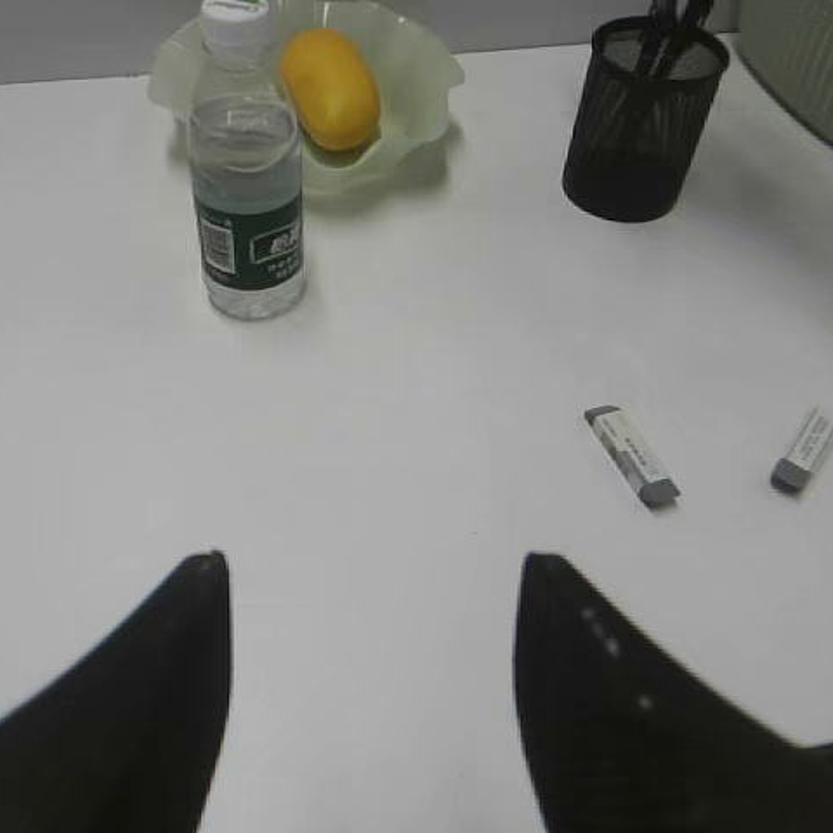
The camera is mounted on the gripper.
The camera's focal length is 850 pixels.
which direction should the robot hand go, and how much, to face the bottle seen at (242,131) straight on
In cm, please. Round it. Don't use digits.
six centimetres to the left and four centimetres up
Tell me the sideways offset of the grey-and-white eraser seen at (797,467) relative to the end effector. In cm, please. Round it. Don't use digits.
twenty-one centimetres to the right
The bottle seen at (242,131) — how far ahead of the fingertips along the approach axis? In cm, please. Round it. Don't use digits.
thirty-two centimetres
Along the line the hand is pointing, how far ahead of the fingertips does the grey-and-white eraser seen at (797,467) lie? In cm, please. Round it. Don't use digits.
twenty-eight centimetres
